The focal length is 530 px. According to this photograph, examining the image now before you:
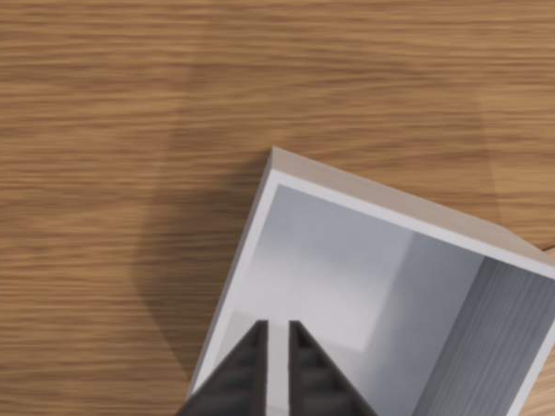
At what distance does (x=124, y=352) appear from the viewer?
22.3cm

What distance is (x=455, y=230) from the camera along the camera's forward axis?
156 mm

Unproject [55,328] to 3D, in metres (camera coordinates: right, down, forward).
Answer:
(-0.093, 0.050, 0.220)

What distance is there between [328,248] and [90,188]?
9.7 cm

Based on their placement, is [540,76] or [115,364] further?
[115,364]

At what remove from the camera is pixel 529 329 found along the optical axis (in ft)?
0.547

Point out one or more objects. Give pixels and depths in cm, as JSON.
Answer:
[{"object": "bin", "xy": [389, 298], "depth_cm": 21.4}]

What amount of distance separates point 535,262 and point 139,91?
0.147 meters

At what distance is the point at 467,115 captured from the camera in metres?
0.201

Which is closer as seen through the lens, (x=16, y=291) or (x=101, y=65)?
(x=101, y=65)

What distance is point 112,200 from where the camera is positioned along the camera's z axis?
0.208 m

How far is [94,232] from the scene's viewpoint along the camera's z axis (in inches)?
8.31

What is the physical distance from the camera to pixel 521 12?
0.632 feet

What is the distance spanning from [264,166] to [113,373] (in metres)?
0.110

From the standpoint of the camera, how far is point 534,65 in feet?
0.646

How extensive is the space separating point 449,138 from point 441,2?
0.163 feet

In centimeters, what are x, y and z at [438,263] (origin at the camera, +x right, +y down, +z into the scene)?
(6.4, 2.2, 21.1)
